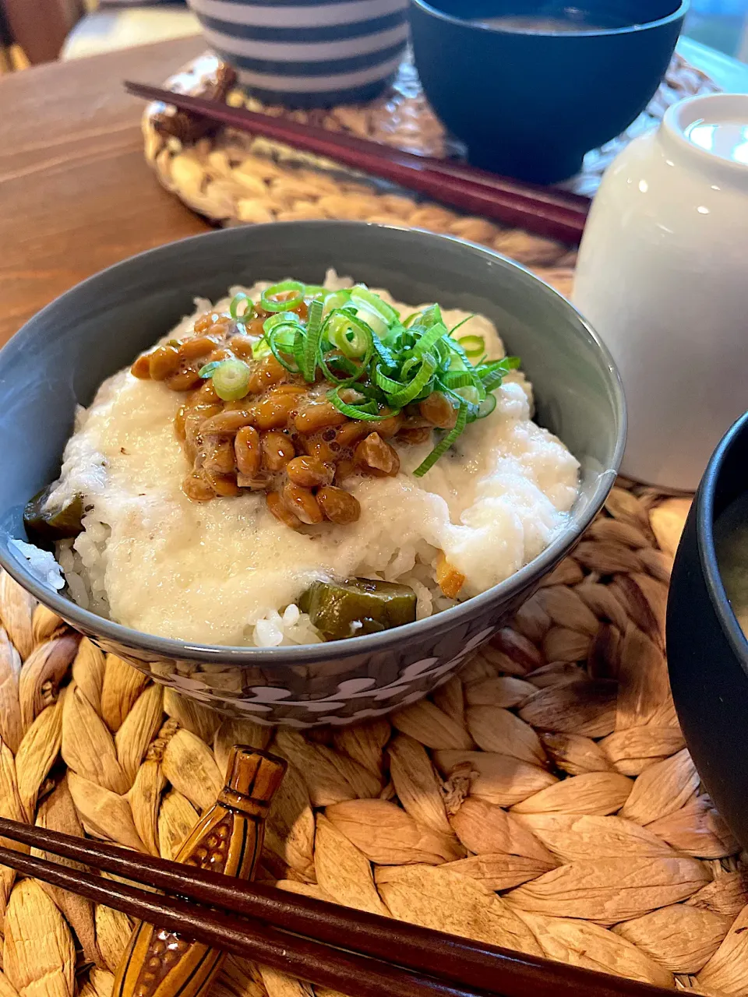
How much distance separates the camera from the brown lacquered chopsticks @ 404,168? 0.402 m
